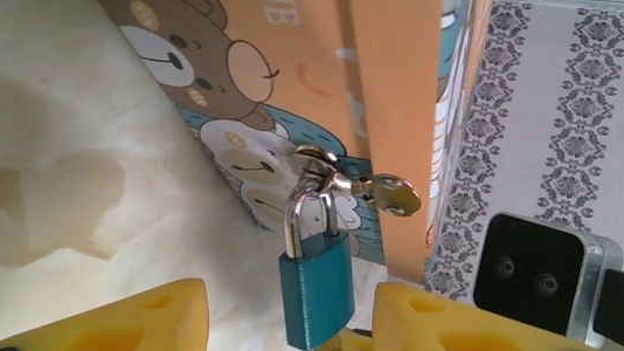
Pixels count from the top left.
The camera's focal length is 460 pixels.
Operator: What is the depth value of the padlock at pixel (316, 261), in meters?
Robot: 0.118m.
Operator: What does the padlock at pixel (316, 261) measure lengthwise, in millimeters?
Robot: 43mm.
